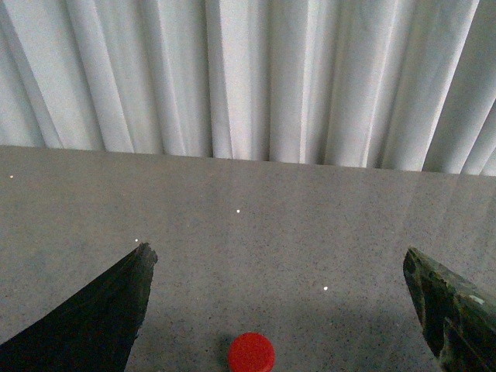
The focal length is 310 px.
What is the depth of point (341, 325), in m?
0.343
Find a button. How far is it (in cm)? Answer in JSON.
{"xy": [252, 352], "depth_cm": 24.7}
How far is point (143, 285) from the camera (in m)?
0.092
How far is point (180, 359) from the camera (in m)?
0.315
